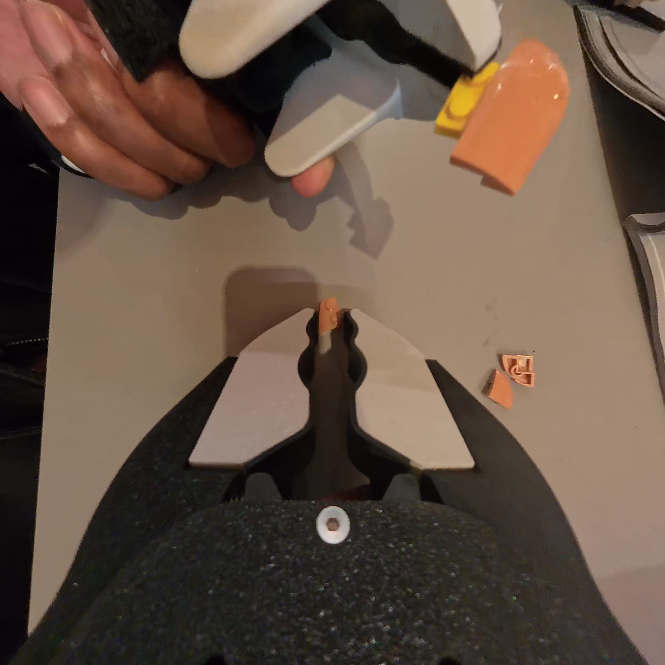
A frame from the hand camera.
* **Euclidean point column 423, row 450–the grey table at column 180, row 287:** 138 millimeters
* **spatial distance point column 544, row 451 to point column 299, row 150:** 181 millimeters
* **depth at point column 544, row 451:** 145 millimeters
